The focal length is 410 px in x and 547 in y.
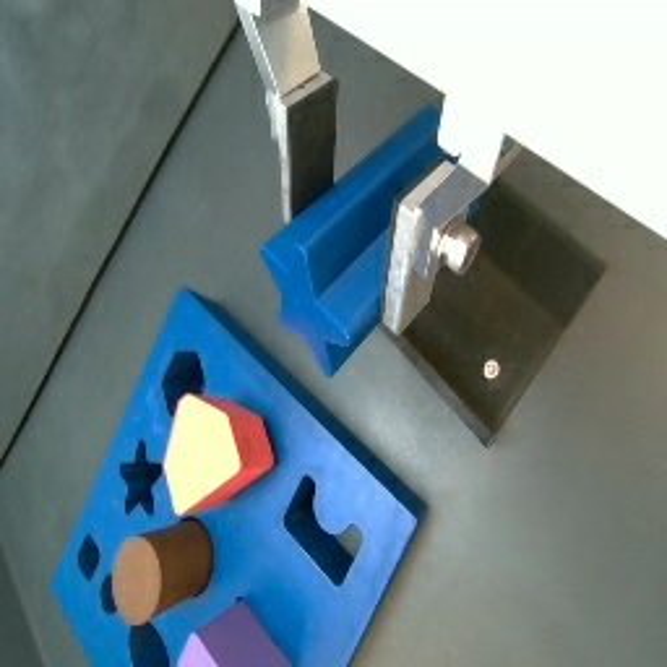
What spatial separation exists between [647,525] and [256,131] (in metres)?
0.378

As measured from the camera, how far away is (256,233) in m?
0.375

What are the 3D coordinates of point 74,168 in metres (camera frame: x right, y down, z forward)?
(-0.249, -0.125, 0.401)

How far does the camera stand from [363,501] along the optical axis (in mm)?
260

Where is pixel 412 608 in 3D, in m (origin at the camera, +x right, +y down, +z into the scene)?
(0.062, 0.144, 0.287)

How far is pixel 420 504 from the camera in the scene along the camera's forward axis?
283 millimetres

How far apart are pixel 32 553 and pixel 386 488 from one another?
406 mm

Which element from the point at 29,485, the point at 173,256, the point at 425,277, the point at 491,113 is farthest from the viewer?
the point at 29,485

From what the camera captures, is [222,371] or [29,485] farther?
[29,485]

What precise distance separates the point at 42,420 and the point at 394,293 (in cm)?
47.6

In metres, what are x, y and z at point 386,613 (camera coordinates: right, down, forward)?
(0.044, 0.150, 0.293)

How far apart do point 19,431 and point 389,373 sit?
43.1 centimetres

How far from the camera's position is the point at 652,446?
0.812 ft

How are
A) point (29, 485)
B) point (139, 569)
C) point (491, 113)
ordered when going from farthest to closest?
point (29, 485), point (139, 569), point (491, 113)

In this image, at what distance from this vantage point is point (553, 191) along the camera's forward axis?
286mm

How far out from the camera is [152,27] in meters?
0.386

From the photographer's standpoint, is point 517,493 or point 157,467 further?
point 157,467

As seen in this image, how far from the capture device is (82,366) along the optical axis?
438 millimetres

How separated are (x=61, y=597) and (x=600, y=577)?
1.344 ft

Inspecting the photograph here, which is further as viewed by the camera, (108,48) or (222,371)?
(108,48)

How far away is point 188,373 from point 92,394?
0.484 feet

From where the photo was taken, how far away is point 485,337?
0.933 ft

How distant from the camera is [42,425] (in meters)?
0.449
